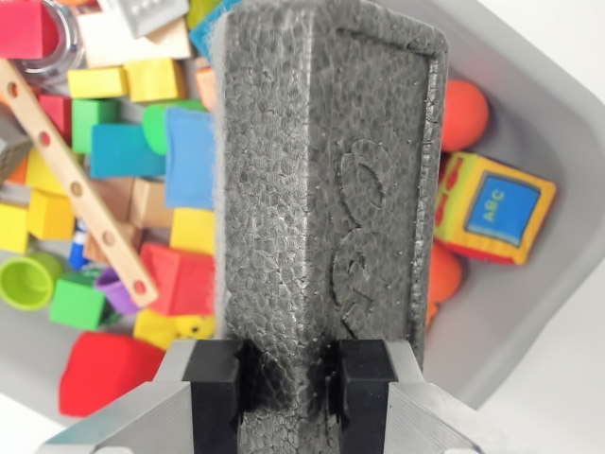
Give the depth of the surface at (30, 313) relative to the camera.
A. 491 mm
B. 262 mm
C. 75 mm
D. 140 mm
A.
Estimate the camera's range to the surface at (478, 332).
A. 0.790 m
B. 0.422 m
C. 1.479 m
B.
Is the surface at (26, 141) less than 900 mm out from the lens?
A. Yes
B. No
A.
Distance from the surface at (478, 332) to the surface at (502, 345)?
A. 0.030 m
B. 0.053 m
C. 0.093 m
A.
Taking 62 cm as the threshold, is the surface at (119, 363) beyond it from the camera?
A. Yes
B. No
B.
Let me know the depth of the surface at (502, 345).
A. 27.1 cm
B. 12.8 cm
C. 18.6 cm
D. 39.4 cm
D.
